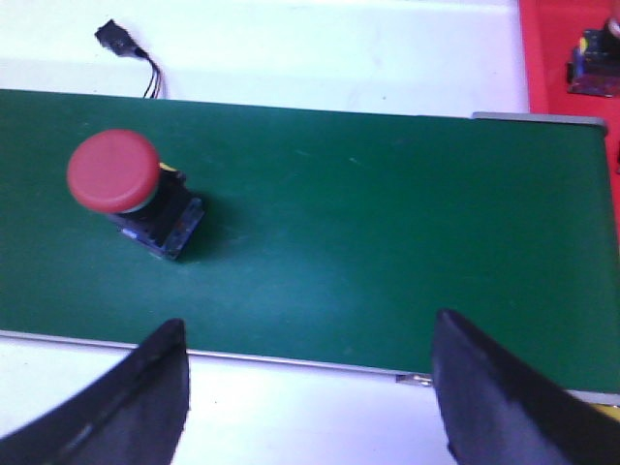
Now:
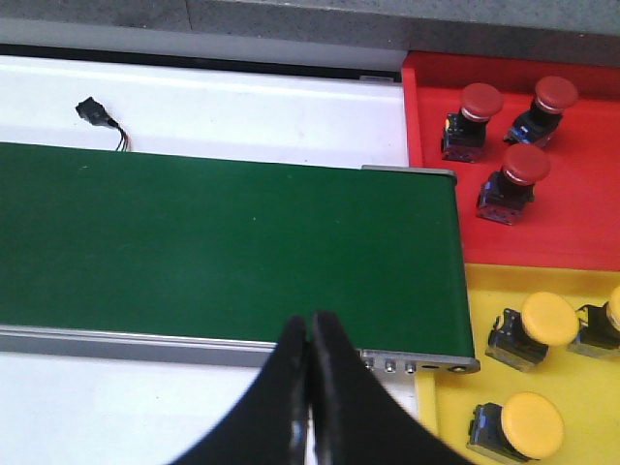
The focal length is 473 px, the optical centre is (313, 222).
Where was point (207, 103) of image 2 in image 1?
[255, 21]
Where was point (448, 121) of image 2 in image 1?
[584, 41]
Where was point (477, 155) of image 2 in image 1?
[617, 87]
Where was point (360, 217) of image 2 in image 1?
[472, 189]
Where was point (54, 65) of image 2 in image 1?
out of view
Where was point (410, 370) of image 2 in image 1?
hidden
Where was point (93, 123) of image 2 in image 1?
[118, 54]
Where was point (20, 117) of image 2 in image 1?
[32, 48]
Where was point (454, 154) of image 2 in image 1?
[587, 86]
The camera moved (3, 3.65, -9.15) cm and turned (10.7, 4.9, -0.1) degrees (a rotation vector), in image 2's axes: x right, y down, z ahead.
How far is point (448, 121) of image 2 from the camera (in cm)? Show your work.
Match in image 1: (584, 41)
Lens distortion: small
With the camera's turn undone = (584, 41) rotated by (-10.7, -4.9, 0.1) degrees = (521, 142)
Shift in x = 521 - 448 = 73 px
Pixels from centre = 521 - 313 = 208 px
Depth = (focal length * move right - pixels from centre * move ahead) / shift = (473 * 3 - 208 * (-9.15)) / 73 = (1419 - (-1903.2)) / 73 = 3322.2 / 73 = 45.5 cm
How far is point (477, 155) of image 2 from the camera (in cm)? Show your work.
Match in image 1: (617, 87)
Lens distortion: small
With the camera's turn undone = (617, 87) rotated by (-10.7, -4.9, 0.1) degrees = (554, 183)
Shift in x = 554 - 477 = 77 px
Pixels from centre = 554 - 313 = 241 px
Depth = (focal length * move right - pixels from centre * move ahead) / shift = (473 * 3 - 241 * (-9.15)) / 77 = (1419 - (-2205.15)) / 77 = 3624.15 / 77 = 47.1 cm
